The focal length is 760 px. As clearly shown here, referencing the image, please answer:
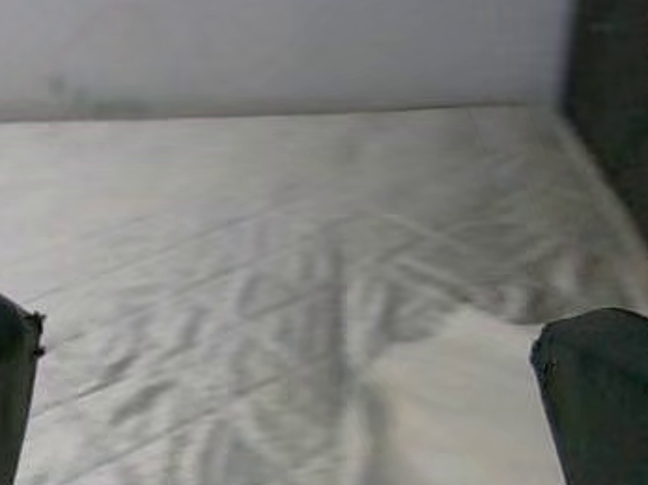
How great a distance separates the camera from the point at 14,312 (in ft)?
0.30

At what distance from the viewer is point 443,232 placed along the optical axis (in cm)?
91.8

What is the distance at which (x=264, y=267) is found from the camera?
2.835 feet

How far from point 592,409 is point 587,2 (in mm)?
1106

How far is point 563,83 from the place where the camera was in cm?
120.6

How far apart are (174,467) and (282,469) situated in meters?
0.09

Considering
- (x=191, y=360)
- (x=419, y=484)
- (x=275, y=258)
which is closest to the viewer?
(x=419, y=484)

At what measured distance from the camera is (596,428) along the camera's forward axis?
0.09 meters

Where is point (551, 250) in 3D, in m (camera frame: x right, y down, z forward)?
(0.246, 0.011, 0.879)

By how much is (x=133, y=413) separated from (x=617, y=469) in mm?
617

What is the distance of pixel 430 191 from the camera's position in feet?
3.30

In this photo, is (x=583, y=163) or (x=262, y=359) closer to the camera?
(x=262, y=359)

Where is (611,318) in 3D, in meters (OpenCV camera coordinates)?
(0.035, 0.010, 0.100)

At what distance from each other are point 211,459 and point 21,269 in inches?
15.90

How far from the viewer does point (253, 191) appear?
3.381ft

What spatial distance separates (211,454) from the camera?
2.015ft

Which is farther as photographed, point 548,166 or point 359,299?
point 548,166

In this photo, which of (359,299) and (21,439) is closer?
(21,439)

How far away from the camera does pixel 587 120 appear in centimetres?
108.1

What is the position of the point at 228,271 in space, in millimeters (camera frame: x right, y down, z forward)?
(-109, 34, 858)

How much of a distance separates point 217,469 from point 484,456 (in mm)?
260

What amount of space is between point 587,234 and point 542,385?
2.758ft

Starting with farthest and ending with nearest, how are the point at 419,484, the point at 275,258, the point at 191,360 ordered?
the point at 275,258 > the point at 191,360 > the point at 419,484
